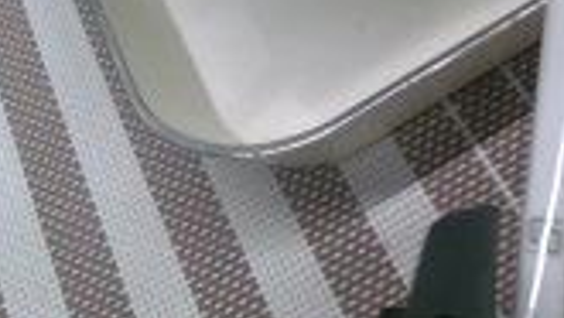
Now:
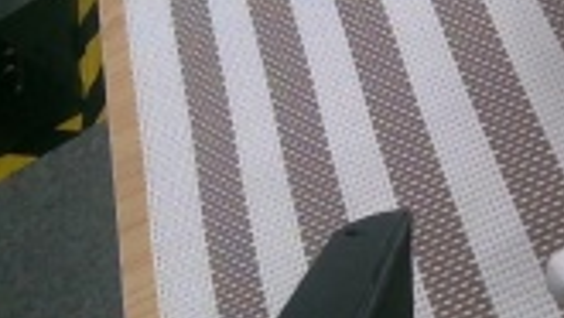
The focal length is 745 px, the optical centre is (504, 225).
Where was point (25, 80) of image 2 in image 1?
out of view
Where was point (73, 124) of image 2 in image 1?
out of view
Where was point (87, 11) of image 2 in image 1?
out of view
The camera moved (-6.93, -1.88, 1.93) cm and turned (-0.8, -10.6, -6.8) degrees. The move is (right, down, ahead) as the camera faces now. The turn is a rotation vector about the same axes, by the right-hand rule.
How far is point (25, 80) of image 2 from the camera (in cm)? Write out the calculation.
In image 1: out of view, so can't triangulate
Estimated depth: about 118.2 cm
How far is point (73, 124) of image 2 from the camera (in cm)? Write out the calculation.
In image 1: out of view, so can't triangulate
Estimated depth: about 112.0 cm
